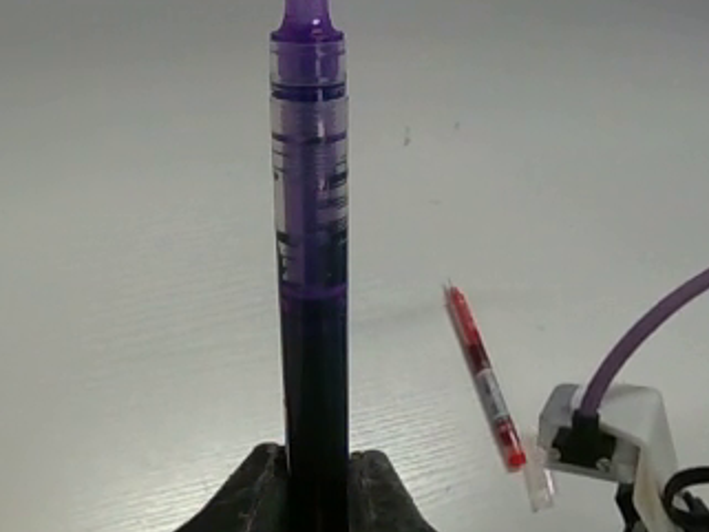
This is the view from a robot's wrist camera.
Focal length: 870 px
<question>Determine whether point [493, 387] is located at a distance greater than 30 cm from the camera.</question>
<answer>Yes.</answer>
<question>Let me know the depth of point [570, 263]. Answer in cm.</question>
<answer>57.3 cm.</answer>
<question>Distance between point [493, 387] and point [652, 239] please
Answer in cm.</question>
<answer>19.6 cm.</answer>
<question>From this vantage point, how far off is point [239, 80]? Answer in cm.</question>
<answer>58.3 cm.</answer>
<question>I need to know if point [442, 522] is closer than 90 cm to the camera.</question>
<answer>Yes.</answer>
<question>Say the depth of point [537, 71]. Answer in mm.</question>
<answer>680 mm.</answer>
